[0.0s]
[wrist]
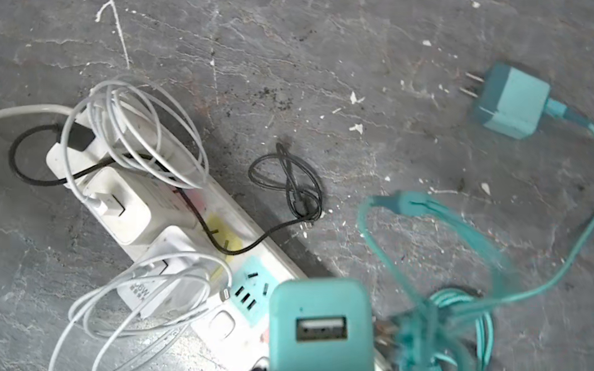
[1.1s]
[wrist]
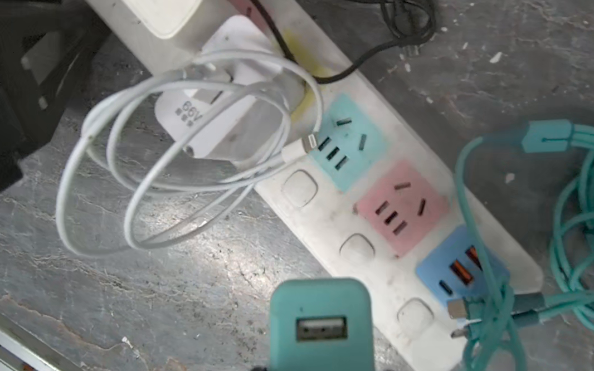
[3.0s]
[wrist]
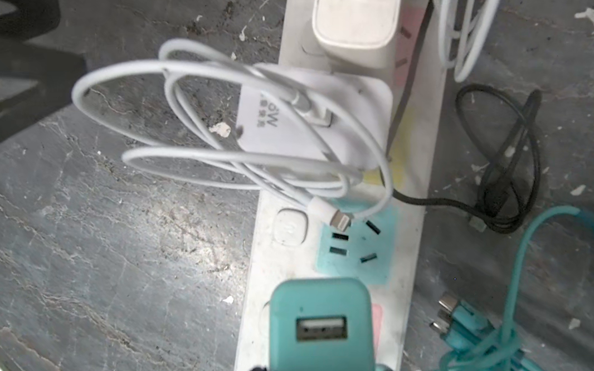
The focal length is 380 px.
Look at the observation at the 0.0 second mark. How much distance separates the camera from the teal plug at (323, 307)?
About 9.3 cm.
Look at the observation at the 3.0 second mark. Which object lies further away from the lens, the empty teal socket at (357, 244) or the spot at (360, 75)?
The empty teal socket at (357, 244).
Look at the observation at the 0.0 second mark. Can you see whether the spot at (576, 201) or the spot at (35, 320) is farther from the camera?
The spot at (35, 320).
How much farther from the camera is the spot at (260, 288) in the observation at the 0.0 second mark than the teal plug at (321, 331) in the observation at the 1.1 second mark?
18.4 cm.
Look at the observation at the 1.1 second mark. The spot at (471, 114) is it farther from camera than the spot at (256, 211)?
No.
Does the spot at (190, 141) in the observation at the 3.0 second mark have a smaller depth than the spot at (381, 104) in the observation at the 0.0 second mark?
Yes.
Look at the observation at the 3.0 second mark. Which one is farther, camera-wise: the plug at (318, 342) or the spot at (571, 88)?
The spot at (571, 88).
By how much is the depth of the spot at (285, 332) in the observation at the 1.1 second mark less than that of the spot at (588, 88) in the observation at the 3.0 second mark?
8.0 cm.
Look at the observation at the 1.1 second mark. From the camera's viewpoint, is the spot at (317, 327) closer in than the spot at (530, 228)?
Yes.
